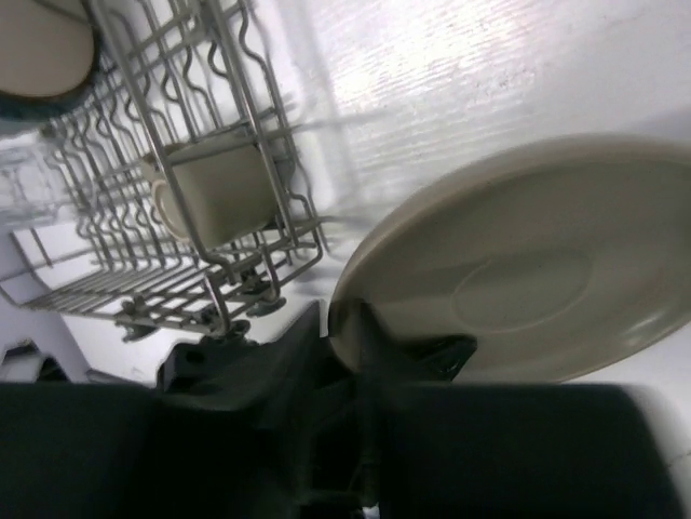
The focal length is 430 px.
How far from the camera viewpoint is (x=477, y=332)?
0.177 metres

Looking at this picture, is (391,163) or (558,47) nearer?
(558,47)

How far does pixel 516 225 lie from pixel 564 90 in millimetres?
71

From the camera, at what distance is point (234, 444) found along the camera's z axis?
5.0 cm

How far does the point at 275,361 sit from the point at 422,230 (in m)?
0.062

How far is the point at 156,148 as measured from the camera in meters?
0.180

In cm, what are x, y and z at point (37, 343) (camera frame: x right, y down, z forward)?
(-56.6, 15.3, 74.9)

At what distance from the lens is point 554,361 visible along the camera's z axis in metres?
0.189

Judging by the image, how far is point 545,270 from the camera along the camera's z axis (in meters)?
0.154

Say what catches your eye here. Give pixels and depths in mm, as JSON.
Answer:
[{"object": "mug", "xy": [216, 195], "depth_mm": 237}, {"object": "held plate", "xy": [518, 260], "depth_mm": 149}]

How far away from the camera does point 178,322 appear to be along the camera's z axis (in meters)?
0.239

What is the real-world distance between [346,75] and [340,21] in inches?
0.98

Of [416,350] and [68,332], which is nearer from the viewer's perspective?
[416,350]

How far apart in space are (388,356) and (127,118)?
34.9cm

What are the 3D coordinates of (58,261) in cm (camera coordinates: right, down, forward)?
(-43.2, 0.5, 61.5)

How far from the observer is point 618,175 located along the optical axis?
117mm

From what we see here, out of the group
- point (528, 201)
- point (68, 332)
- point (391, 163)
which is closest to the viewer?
point (528, 201)

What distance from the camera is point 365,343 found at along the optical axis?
102 millimetres
